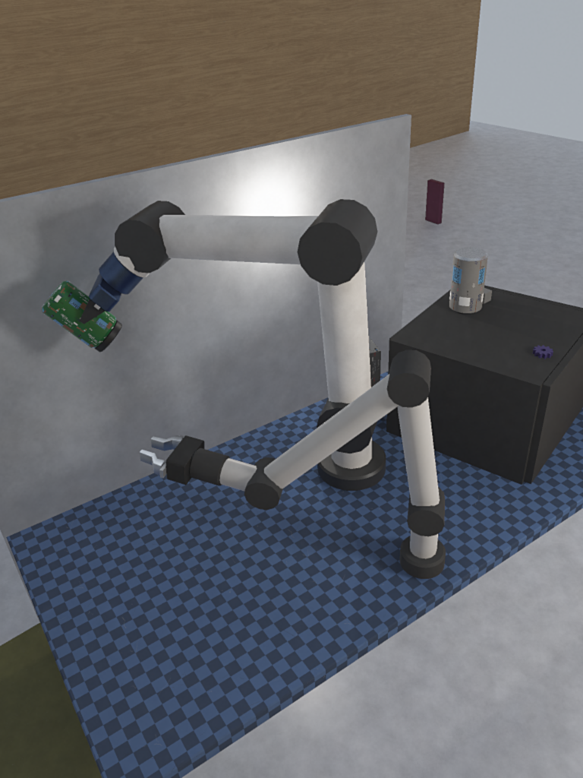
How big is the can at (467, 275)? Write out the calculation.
True size ≈ 13.4 cm
Edges: (464, 314), (471, 246)
Size in the image = √((471 − 464)² + (314 − 246)²) = 68 px
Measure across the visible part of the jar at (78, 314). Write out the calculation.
True size ≈ 14.0 cm
Edges: (52, 294), (112, 340)
Size in the image = √((112 − 52)² + (340 − 294)²) = 76 px
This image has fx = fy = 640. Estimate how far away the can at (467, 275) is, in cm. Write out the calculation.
Depth = focal length × true size ÷ size in the image = 640 × 13.4 ÷ 68 = 126.1 cm
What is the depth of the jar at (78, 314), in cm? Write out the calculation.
Depth = focal length × true size ÷ size in the image = 640 × 14.0 ÷ 76 = 117.9 cm
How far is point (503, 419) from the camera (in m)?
1.173
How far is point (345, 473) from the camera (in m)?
1.219
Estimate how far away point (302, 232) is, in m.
1.017
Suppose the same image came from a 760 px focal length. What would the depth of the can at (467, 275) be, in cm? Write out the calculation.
Depth = focal length × true size ÷ size in the image = 760 × 13.4 ÷ 68 = 149.8 cm
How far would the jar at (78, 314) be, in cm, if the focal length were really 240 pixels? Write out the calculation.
Depth = focal length × true size ÷ size in the image = 240 × 14.0 ÷ 76 = 44.2 cm
